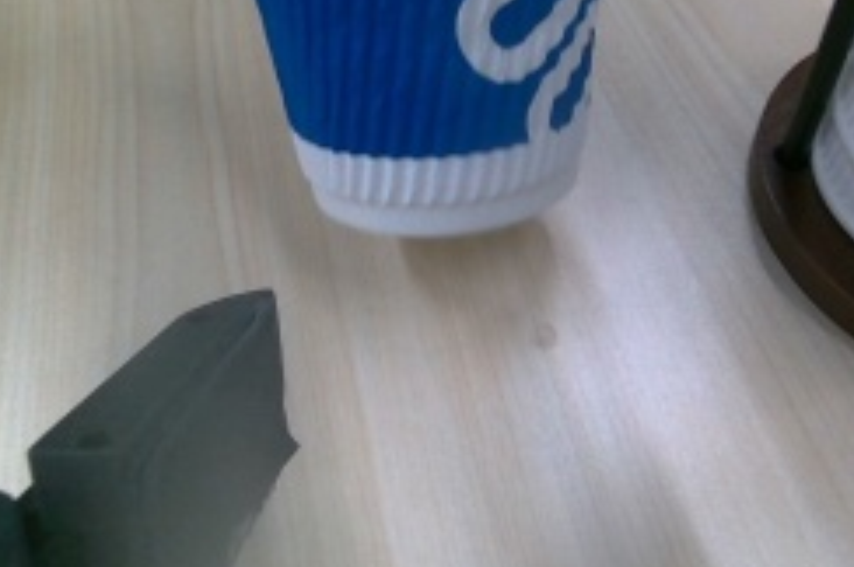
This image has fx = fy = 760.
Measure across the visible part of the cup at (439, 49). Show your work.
True span ≈ 5.4 cm
Edge pixels: (271, 49), (589, 49)
Span in the image = 589 - 271 = 318 px
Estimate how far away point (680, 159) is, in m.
0.20
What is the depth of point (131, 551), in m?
0.06
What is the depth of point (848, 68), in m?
0.16
